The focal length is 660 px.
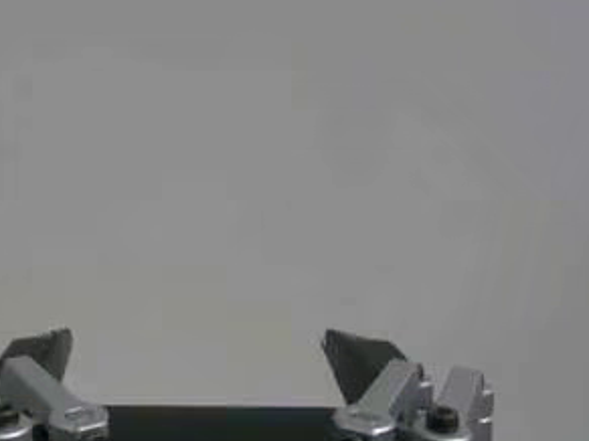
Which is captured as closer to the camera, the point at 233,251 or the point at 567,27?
the point at 567,27

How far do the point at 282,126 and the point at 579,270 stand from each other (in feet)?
0.742

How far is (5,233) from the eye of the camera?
56.1 centimetres

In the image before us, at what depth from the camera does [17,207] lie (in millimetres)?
557

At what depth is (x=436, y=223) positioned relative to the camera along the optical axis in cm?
50.3

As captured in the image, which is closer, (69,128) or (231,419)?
(231,419)

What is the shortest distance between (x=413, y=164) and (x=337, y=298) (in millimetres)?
115

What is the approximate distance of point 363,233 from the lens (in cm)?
51.1

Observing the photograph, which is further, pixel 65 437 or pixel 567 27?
pixel 567 27

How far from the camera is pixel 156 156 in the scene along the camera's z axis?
0.530 m

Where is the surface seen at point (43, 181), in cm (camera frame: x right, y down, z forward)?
(-21.9, -3.4, 55.0)

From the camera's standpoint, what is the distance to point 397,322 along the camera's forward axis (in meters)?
0.517

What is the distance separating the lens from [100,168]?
54.0cm

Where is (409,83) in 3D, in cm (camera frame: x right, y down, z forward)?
(8.0, -9.8, 49.2)

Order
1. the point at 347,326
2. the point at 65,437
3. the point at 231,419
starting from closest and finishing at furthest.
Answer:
1. the point at 65,437
2. the point at 231,419
3. the point at 347,326

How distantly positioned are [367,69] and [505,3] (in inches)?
3.89

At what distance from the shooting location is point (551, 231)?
0.493 m

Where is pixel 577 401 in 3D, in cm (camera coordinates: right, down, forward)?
(19.1, 12.4, 50.6)

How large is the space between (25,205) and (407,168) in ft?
1.057

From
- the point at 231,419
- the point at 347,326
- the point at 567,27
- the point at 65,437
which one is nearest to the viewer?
the point at 65,437

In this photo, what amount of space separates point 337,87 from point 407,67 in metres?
0.051

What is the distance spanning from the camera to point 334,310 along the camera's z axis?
523 mm

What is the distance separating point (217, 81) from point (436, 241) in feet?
0.661
